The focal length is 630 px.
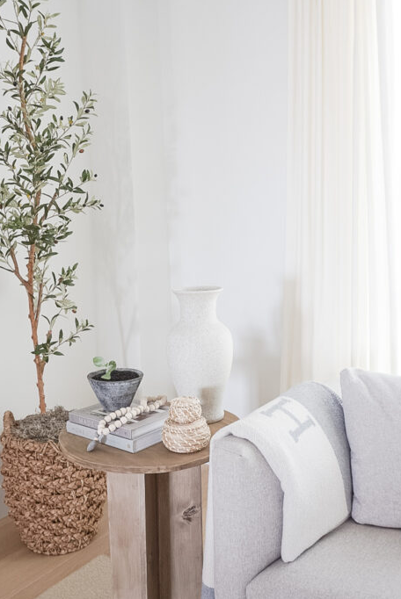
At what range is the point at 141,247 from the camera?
115 inches

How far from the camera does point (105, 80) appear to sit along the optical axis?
289cm

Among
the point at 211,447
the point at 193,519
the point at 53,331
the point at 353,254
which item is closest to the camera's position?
the point at 211,447

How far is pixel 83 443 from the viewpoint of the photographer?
1.84 meters

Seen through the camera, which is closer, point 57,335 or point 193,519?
point 193,519

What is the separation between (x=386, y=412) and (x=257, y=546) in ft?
1.57

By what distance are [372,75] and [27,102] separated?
136 centimetres

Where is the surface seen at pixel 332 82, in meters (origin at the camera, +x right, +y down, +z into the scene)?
(0.51, -0.84, 2.38)

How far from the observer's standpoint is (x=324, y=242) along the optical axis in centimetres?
246

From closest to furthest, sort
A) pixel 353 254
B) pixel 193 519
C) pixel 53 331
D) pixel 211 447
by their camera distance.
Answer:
pixel 211 447 < pixel 193 519 < pixel 353 254 < pixel 53 331

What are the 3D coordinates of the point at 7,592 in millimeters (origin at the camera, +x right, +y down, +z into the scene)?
(-633, 959, 2094)

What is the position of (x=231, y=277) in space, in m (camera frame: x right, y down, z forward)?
(0.14, -0.10, 2.90)

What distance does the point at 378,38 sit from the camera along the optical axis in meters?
2.31

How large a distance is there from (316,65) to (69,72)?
119cm

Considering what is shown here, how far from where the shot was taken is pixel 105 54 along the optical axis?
2877 mm

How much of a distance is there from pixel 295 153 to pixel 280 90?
13.3 inches

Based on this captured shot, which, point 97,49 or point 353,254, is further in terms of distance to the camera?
point 97,49

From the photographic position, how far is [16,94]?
241cm

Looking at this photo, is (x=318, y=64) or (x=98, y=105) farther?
(x=98, y=105)

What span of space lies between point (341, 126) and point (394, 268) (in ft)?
1.89

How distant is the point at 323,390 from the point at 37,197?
1237mm

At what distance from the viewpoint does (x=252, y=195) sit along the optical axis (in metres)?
2.79

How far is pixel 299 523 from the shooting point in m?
1.46
